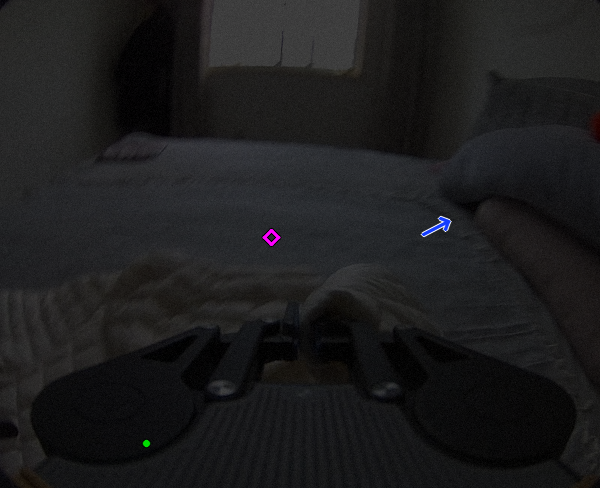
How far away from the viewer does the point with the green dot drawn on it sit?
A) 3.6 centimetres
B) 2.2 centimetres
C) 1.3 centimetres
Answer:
A
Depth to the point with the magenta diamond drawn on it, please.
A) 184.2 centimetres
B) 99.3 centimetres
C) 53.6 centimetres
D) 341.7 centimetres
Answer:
C
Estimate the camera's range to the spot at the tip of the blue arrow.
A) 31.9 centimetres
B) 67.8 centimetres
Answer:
B
